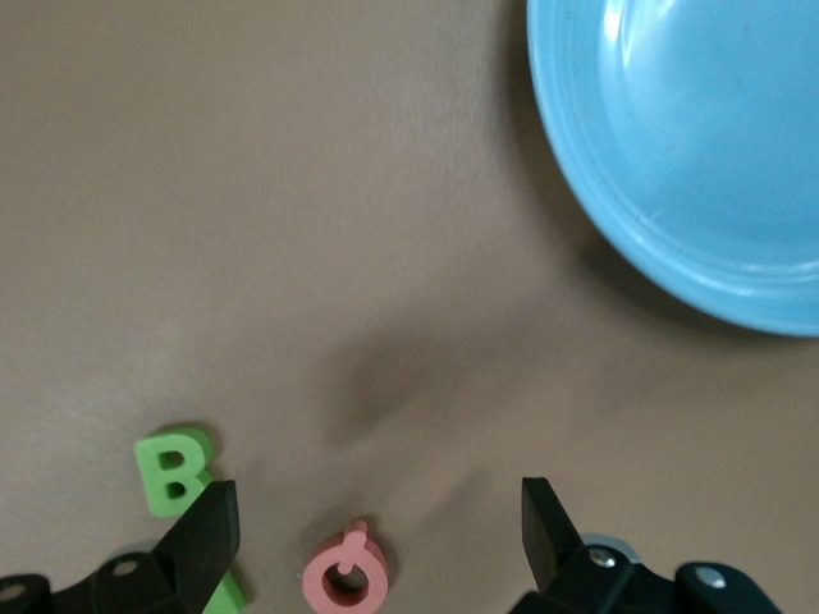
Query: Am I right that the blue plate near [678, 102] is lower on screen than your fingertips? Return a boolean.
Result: False.
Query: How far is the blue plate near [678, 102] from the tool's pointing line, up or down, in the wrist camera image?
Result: Roughly 5.1 inches up.
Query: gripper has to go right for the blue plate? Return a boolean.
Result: True
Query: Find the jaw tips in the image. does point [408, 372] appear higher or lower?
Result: Point [408, 372] is higher in the image.
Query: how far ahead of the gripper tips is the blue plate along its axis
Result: The blue plate is 0.8 inches ahead.
